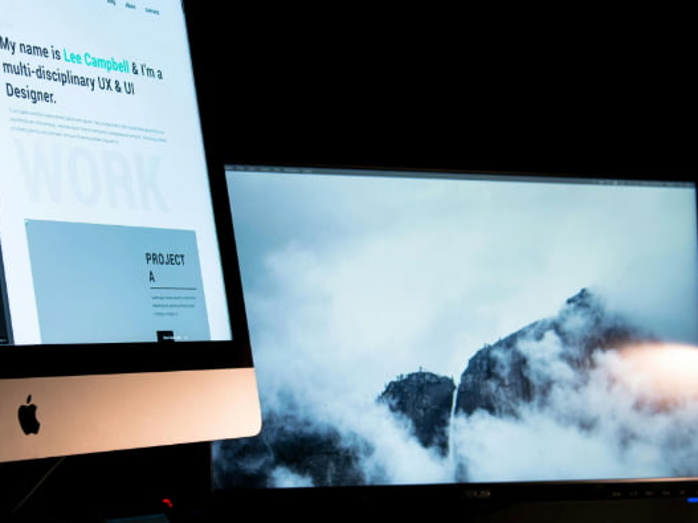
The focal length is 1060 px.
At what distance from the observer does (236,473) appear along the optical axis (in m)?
1.19

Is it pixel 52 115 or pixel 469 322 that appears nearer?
pixel 52 115

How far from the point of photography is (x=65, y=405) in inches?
33.2

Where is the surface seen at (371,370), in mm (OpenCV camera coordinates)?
(26, 128, 1250)

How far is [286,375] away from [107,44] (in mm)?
444

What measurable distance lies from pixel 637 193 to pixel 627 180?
2 cm

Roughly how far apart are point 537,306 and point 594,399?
5.4 inches

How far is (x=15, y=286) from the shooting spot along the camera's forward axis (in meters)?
0.84

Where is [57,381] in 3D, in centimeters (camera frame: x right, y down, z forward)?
(-24, 10, 85)

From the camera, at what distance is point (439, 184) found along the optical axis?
1.31 m

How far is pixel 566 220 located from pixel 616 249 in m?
0.08

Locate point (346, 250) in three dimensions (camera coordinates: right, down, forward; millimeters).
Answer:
(-3, -13, 1257)

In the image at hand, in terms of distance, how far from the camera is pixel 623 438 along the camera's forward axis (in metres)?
1.35

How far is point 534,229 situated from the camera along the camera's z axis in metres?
1.34

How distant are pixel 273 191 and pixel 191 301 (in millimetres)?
277

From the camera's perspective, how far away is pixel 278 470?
1.20 m

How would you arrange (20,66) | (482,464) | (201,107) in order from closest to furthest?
(20,66), (201,107), (482,464)

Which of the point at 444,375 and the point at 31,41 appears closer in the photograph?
the point at 31,41

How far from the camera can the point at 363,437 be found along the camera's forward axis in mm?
1235

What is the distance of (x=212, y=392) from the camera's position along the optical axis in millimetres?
972

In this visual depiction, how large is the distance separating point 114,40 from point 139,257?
8.2 inches

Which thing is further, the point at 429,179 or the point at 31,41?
the point at 429,179

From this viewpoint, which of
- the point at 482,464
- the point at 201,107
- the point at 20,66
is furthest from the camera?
the point at 482,464
